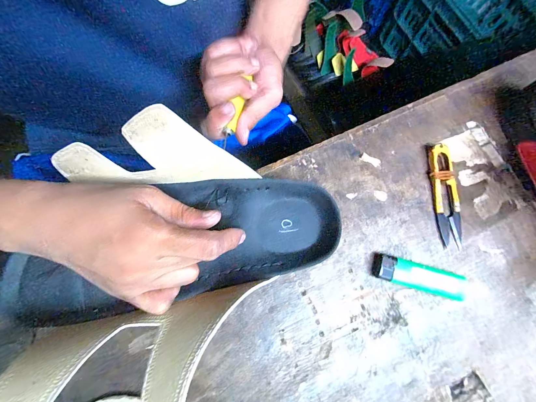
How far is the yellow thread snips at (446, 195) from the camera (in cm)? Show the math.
Edge pixels: (442, 143), (457, 247)
Actual size ~ 10.3 cm
Size in the image = sqrt((457 - 442)**2 + (247 - 143)**2) = 105 px
Focal length ~ 260 px
Distance from the camera = focal length * actual size / size in the image = 260 * 10.3 / 105 = 25.5 cm
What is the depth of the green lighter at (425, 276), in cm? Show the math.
Edge pixels: (371, 263), (466, 290)
Actual size ~ 8.9 cm
Size in the image = sqrt((466 - 371)**2 + (290 - 263)**2) = 99 px
Distance from the camera = focal length * actual size / size in the image = 260 * 8.9 / 99 = 23.4 cm
